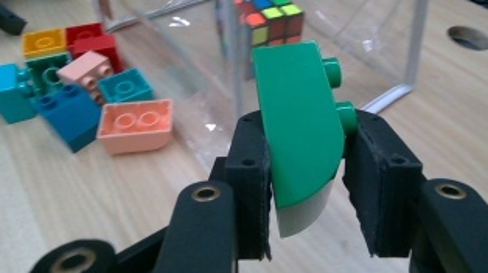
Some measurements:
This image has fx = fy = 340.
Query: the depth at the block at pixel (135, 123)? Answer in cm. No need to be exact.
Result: About 24 centimetres.
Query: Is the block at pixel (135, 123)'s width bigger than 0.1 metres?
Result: No.
